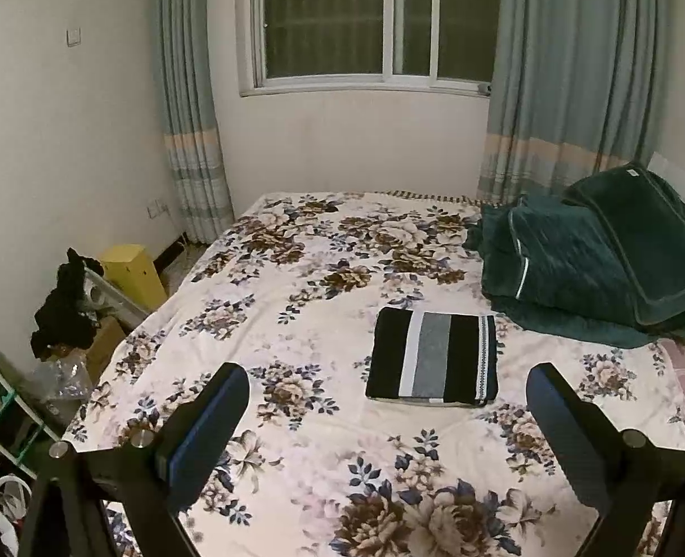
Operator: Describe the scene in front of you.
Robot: I'm looking at a bed with a floral cover in a room with pale walls. A folded striped item lies on the bed, with a heap of dark green fabric to its right. Behind the bed is a window with curtains on both sides, and some clutter sits on the floor to the left.
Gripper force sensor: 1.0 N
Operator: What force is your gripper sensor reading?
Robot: 1.0 N
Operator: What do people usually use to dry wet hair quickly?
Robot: A hair dryer
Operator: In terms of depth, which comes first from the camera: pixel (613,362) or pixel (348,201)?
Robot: Pixel (613,362)
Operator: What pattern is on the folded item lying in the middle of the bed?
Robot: Black, white and grey stripes
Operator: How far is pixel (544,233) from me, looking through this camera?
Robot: About 36.3 inches
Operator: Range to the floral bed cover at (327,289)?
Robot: About 42.6 inches
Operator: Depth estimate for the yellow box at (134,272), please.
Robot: About 62.0 inches
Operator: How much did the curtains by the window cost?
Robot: I can't tell from a photo.
